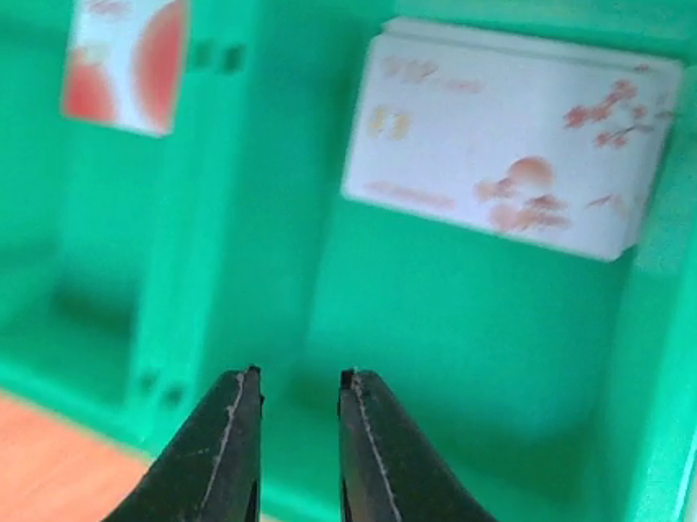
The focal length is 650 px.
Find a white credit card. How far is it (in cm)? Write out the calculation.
Location: (490, 139)
Endpoints: (358, 109), (652, 170)
Size in the image = √((652 - 358)² + (170 - 109)²) = 300 px
Real size ≈ 8.7 cm
Depth = focal length × real size / size in the image = 650 × 8.7 / 300 = 18.8 cm
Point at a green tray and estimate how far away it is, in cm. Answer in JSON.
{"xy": [94, 269], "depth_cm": 27.5}
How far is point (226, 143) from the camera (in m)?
0.159
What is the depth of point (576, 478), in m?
0.198
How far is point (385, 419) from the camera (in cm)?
7.4
